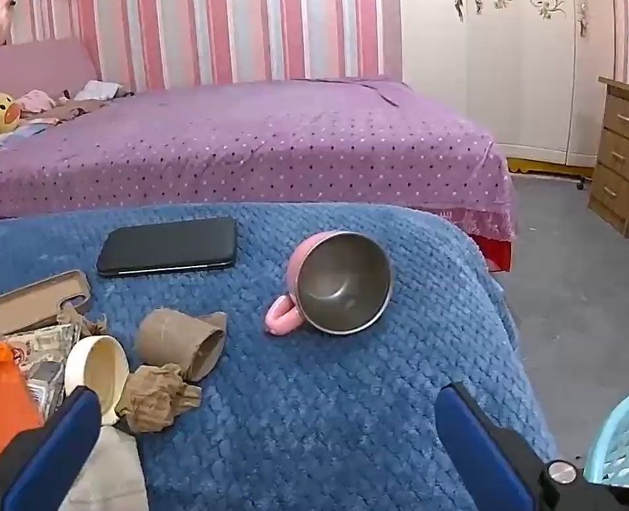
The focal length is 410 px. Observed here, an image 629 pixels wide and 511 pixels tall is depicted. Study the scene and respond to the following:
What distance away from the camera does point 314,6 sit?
8.017 feet

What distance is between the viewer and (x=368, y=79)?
2310 millimetres

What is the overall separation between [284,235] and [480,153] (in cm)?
75.1

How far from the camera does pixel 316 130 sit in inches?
40.61

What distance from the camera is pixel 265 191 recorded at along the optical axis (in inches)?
40.56

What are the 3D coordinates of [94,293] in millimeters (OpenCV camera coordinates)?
(-220, 38, 367)

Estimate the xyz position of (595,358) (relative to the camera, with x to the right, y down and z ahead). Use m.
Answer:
(0.810, 0.278, 0.933)

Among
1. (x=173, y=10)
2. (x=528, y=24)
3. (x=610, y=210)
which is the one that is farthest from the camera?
(x=173, y=10)

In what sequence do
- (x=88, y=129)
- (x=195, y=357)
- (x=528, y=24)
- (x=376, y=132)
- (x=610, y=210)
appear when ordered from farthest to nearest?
1. (x=528, y=24)
2. (x=610, y=210)
3. (x=88, y=129)
4. (x=376, y=132)
5. (x=195, y=357)

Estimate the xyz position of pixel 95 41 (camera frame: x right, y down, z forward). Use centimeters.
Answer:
(-160.8, -166.4, 247.1)

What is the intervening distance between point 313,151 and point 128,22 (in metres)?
2.45

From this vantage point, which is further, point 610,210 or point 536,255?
point 610,210

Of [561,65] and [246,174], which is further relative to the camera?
[561,65]

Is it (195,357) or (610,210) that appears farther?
(610,210)

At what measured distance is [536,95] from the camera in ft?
7.00

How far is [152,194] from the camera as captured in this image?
103.0 cm

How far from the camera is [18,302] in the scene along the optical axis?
34.0 centimetres

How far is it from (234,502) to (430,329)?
19.3cm

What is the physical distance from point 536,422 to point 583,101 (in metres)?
2.72

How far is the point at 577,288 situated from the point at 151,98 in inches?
89.36

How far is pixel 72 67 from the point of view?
7.462 ft

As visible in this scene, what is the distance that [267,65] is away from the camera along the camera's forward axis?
8.686ft

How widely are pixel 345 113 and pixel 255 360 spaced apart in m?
1.04
